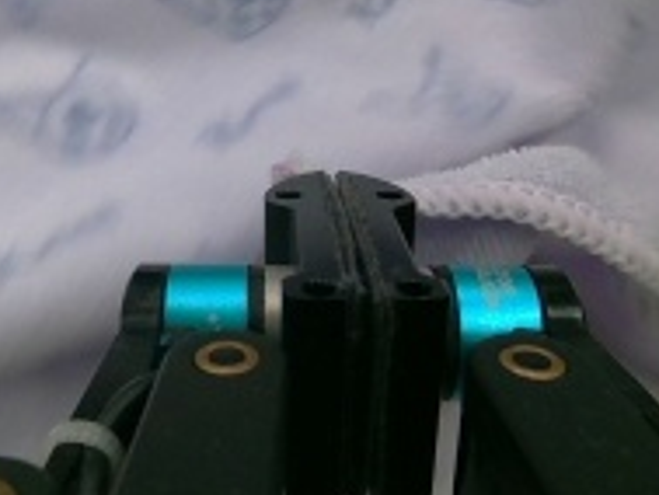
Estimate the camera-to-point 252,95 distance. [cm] 16.3 cm
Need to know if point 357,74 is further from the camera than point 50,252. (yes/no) yes
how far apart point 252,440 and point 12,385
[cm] 8.7 cm
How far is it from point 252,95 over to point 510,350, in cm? 10.1 cm
